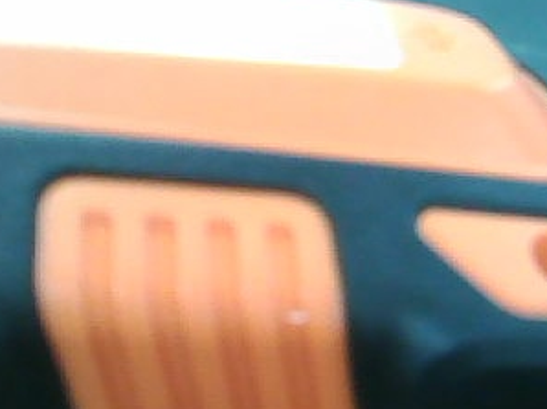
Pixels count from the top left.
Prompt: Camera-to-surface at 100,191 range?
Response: 6.5 cm

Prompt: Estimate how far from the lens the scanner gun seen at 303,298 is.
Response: 6.2 cm

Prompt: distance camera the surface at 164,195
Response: 6.5 cm

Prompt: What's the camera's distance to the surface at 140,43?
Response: 7.5 cm

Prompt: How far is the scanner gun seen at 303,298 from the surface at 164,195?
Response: 1.2 cm

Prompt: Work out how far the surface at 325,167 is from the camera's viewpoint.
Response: 6.9 cm

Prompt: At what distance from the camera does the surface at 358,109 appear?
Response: 7.3 cm

